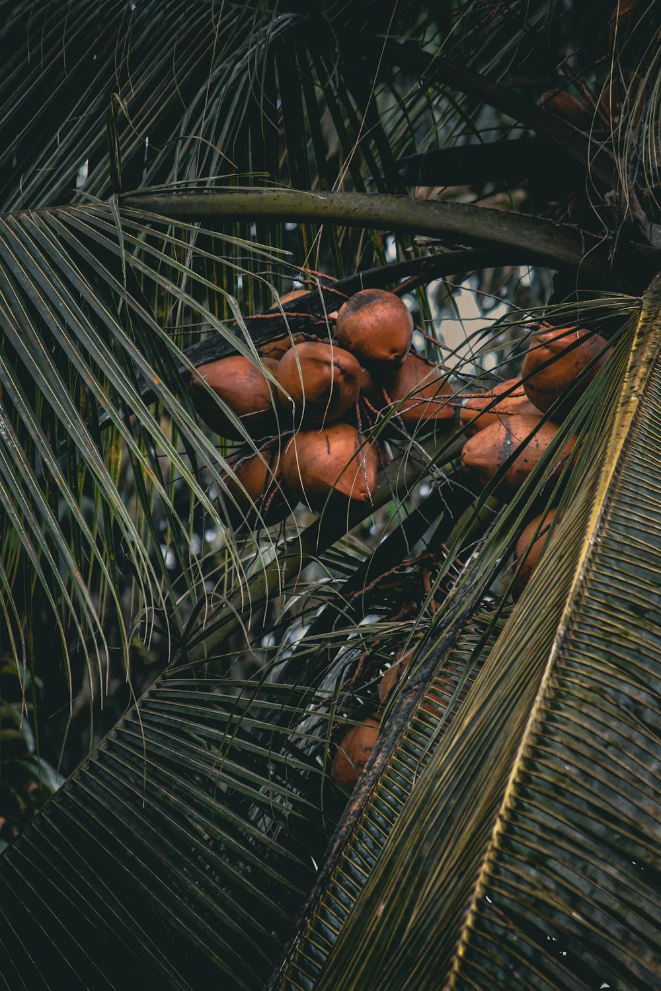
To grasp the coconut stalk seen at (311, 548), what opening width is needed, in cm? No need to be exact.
About 7 centimetres.
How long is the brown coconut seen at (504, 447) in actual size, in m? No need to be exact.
I make the brown coconut seen at (504, 447) about 0.23 metres.
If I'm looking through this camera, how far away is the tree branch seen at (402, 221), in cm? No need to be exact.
245 centimetres.
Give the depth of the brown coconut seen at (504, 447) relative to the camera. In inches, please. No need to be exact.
98 inches, roughly.
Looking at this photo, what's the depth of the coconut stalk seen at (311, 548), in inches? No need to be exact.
About 117 inches from the camera.
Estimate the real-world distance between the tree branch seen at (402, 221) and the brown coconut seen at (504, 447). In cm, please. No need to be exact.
I get 47 centimetres.
